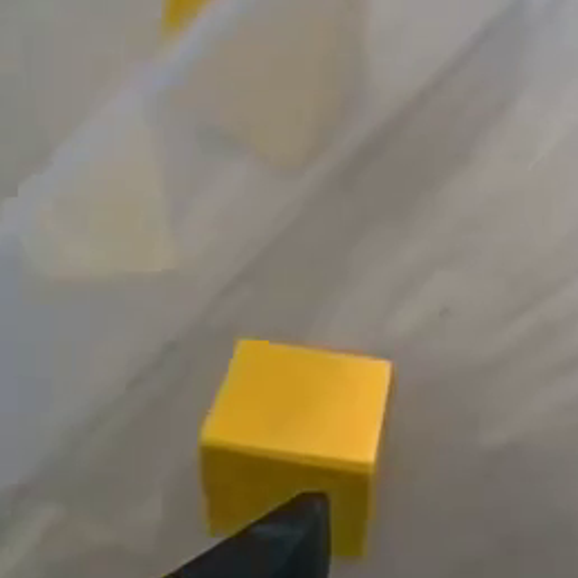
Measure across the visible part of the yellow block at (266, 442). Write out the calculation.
Actual span ≈ 2.9 cm
Edges: (200, 433), (377, 459)
Span in pixels = √((377 - 200)² + (459 - 433)²) = 179 px
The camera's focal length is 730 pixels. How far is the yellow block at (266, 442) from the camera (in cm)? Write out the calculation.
Distance from the camera = focal length · actual span / span in pixels = 730 · 2.9 / 179 = 11.8 cm
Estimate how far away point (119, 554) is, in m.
0.145
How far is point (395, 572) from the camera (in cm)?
14.5
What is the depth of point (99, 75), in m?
0.145
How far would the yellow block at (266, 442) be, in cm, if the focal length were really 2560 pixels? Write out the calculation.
Distance from the camera = focal length · actual span / span in pixels = 2560 · 2.9 / 179 = 41.5 cm
